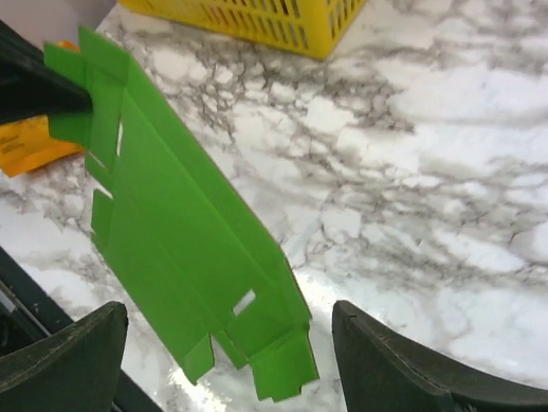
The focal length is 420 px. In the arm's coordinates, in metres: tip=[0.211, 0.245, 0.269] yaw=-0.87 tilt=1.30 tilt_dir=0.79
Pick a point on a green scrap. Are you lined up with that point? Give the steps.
Green scrap: at (185, 247)
Spot straight below the gripper: (282, 350)
Offset right in the picture ≈ -0.050 m
Offset up in the picture ≈ 0.060 m
Picture right, in the arm's axes = (cos(yaw), sin(yaw)) = (cos(-0.87), sin(-0.87)) = (0.645, -0.764)
Picture up, in the arm's axes = (-sin(yaw), cos(yaw)) = (0.764, 0.645)
Move = offset right · picture right + offset up · picture up = -0.050 · (0.645, -0.764) + 0.060 · (0.764, 0.645) = (0.014, 0.077) m
Goal = tip + move = (0.211, 0.245) + (0.014, 0.077) = (0.225, 0.322) m
Distance to move = √(0.014² + 0.077²) = 0.078 m
Lined up (within 0.02 m)? 0.078 ≥ 0.02, so no
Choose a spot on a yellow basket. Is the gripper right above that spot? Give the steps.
Yellow basket: at (303, 25)
Spot straight below the gripper: (282, 350)
Offset right in the picture ≈ 0.018 m
Offset up in the picture ≈ 0.356 m
Picture right, in the arm's axes = (cos(yaw), sin(yaw)) = (cos(-0.87), sin(-0.87)) = (0.645, -0.764)
Picture up, in the arm's axes = (-sin(yaw), cos(yaw)) = (0.764, 0.645)
Move = offset right · picture right + offset up · picture up = 0.018 · (0.645, -0.764) + 0.356 · (0.764, 0.645) = (0.284, 0.216) m
Goal = tip + move = (0.211, 0.245) + (0.284, 0.216) = (0.495, 0.461) m
Distance to move = √(0.284² + 0.216²) = 0.357 m
Lined up (within 0.02 m)? 0.357 ≥ 0.02, so no
